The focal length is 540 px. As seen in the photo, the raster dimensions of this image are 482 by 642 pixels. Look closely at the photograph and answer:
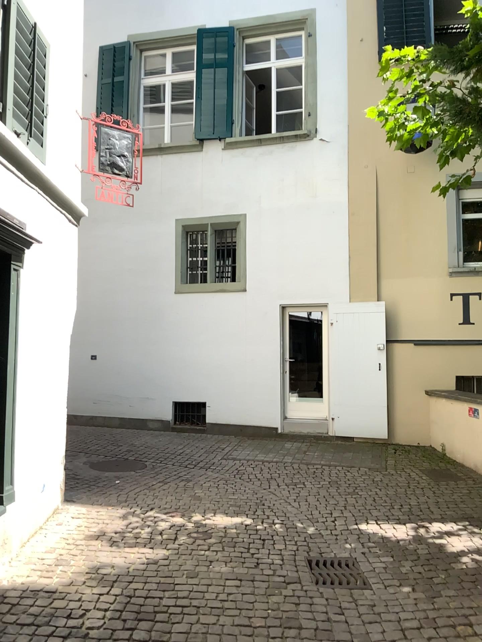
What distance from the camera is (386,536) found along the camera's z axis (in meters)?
4.45

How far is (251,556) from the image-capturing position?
13.1 ft

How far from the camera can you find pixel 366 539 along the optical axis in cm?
440

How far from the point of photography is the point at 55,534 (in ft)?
13.8

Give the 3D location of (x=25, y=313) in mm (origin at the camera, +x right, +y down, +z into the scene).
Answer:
(-1708, -45, 4215)

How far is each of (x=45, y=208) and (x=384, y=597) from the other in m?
3.84

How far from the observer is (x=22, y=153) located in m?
4.02

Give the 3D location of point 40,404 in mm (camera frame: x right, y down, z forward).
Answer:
(-1650, 693, 4375)

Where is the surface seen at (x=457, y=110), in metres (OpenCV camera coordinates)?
(1.59, -1.55, 3.97)

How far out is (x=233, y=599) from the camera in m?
3.32

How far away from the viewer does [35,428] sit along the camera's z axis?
4.34 meters

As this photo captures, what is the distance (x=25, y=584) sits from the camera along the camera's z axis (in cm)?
335

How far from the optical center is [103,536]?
13.9 ft

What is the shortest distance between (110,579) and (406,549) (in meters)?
2.26
